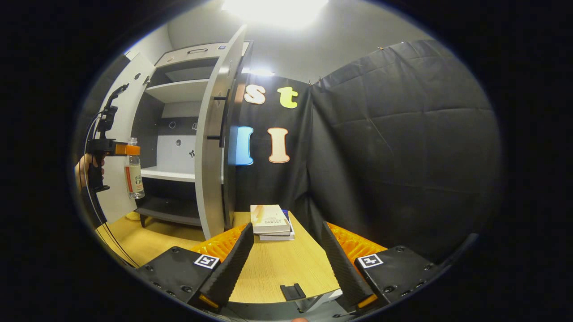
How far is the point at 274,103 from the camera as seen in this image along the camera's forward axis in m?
1.08

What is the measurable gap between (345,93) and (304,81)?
2.095 feet

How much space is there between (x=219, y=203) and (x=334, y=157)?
80.7 cm

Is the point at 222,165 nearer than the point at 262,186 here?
Yes

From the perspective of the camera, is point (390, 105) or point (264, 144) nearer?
point (390, 105)

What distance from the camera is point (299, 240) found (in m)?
0.61

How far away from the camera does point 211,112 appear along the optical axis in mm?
261

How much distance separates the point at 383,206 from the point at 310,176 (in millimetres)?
672

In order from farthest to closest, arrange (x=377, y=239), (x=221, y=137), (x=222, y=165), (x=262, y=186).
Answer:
(x=262, y=186) → (x=377, y=239) → (x=222, y=165) → (x=221, y=137)

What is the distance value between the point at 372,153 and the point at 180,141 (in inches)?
43.98

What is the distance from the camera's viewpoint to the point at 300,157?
1181 mm

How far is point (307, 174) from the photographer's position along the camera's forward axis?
46.41 inches

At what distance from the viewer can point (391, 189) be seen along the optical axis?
566 millimetres

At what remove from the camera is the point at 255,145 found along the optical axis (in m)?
0.99

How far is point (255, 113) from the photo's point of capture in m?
1.00

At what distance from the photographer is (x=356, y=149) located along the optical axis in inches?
30.85

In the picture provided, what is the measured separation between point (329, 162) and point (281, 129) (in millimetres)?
470

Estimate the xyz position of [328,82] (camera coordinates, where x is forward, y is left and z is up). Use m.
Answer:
(0.995, -0.376, 0.789)

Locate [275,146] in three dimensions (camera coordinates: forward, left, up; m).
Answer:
(1.067, 0.078, 0.141)

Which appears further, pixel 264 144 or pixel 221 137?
pixel 264 144

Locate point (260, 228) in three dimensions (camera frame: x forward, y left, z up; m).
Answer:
(0.559, 0.114, -0.335)

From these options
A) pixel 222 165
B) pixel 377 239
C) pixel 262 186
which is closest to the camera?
pixel 222 165

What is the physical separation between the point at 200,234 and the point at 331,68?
1991 mm
